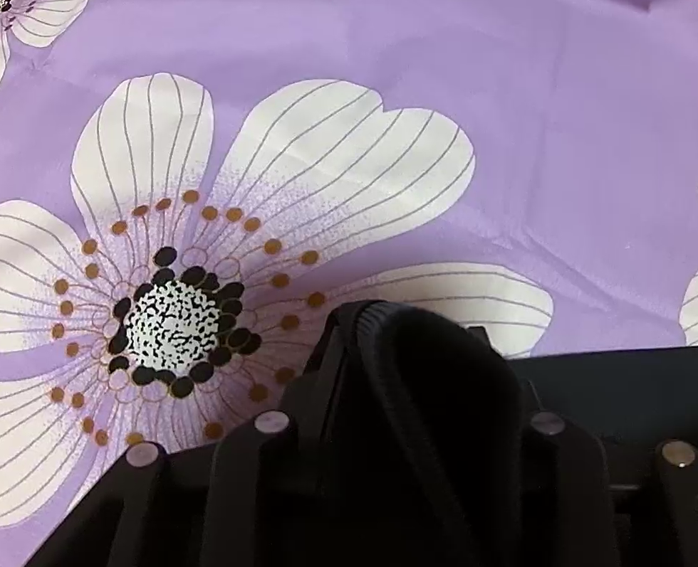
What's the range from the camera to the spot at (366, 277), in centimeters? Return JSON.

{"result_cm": 14.7}

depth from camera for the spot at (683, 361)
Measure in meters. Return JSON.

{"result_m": 0.132}

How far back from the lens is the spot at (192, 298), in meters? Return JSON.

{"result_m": 0.140}

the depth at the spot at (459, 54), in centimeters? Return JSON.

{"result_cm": 18.8}

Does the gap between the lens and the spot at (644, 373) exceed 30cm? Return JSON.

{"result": false}

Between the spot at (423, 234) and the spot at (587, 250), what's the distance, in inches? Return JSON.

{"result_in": 2.8}

